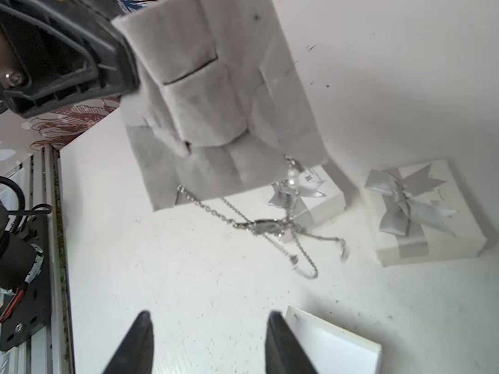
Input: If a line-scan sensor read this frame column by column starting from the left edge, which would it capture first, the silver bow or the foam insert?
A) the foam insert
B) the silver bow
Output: A)
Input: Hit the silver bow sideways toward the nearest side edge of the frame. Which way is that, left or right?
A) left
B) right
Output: B)
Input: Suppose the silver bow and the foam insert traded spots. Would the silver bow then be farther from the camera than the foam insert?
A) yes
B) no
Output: B)
